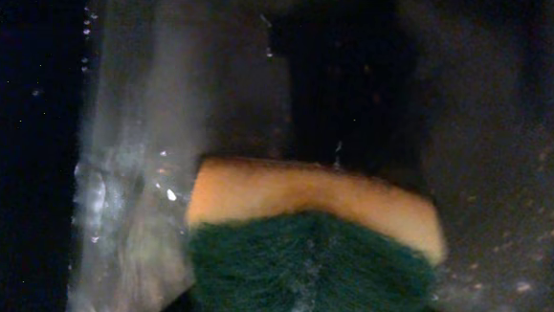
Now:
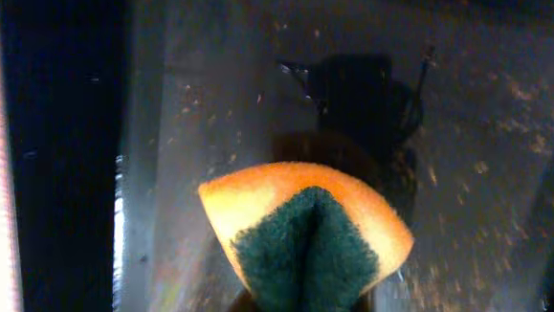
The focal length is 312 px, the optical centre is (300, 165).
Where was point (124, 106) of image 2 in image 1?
[84, 127]
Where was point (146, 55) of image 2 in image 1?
[122, 58]
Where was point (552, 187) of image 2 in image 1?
out of view
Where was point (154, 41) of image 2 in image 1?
[136, 39]
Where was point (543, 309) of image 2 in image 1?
out of view
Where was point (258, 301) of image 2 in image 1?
on the gripper
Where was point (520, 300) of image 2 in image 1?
out of view
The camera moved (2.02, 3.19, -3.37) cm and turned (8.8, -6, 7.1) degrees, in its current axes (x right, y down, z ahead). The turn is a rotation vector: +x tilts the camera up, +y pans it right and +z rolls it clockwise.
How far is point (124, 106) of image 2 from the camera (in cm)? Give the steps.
In image 1: (84, 127)
Lens distortion: small
Corrected for the turn = (84, 127) rotated by (-8.8, 6, -7.1) degrees = (129, 199)
Shift in y = 199 - 106 = 93 px
Pixels from centre = 199 - 165 = 34 px
Depth = (focal length · move down - pixels from centre · move ahead) / shift = (312 · 3.19 - 34 · (-3.37)) / 93 = (995.28 - (-114.58)) / 93 = 1109.86 / 93 = 11.9 cm
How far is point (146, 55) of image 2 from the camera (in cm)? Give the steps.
In image 1: (122, 58)
Lens distortion: small
Corrected for the turn = (122, 58) rotated by (-8.8, 6, -7.1) degrees = (160, 132)
Shift in y = 132 - 55 = 77 px
Pixels from centre = 132 - 165 = -33 px
Depth = (focal length · move down - pixels from centre · move ahead) / shift = (312 · 3.19 - (-33) · (-3.37)) / 77 = (995.28 - 111.21) / 77 = 884.07 / 77 = 11.5 cm
